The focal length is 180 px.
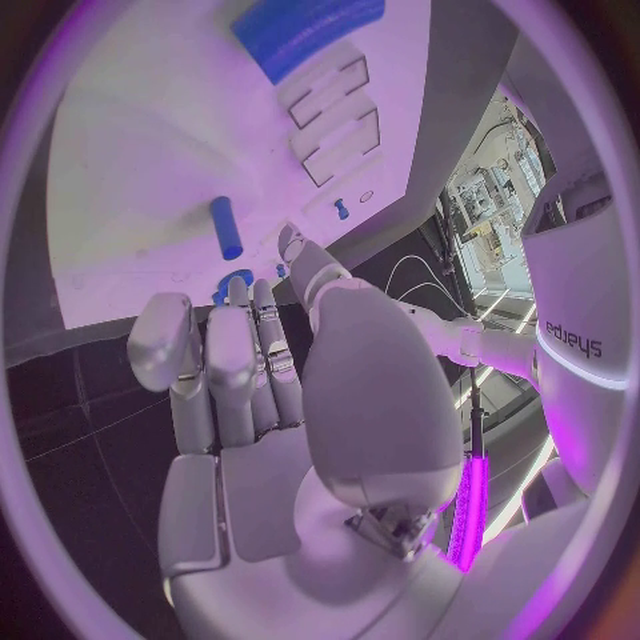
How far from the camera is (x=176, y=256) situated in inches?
6.01

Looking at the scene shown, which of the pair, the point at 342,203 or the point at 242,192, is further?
the point at 342,203

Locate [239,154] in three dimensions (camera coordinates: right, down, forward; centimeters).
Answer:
(-5.4, -9.6, 10.3)

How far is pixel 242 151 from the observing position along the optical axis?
102mm

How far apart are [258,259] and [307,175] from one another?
0.139 m

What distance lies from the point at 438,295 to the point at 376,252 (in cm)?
31.6

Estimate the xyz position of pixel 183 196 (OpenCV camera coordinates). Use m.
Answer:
(-0.099, -0.075, 0.104)

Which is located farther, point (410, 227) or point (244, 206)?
point (410, 227)

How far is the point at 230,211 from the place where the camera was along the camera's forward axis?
0.122 meters

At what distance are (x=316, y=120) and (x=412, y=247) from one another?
0.716m

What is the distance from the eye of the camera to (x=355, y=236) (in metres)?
0.387

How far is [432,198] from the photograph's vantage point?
0.377 metres

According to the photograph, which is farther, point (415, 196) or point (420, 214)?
point (420, 214)

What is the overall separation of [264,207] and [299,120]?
91mm

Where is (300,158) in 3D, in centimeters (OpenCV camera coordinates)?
(-1.0, -9.8, 11.6)

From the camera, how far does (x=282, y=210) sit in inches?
7.40

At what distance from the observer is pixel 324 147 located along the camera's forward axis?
4.44 inches

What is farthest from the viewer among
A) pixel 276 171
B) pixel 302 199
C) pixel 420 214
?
pixel 420 214

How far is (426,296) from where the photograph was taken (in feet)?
2.257

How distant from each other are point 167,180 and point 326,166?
4.80 inches

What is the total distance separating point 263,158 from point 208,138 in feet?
0.153

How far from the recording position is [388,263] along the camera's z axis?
27.61 inches

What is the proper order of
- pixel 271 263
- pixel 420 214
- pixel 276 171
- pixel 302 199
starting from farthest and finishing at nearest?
pixel 420 214
pixel 271 263
pixel 302 199
pixel 276 171
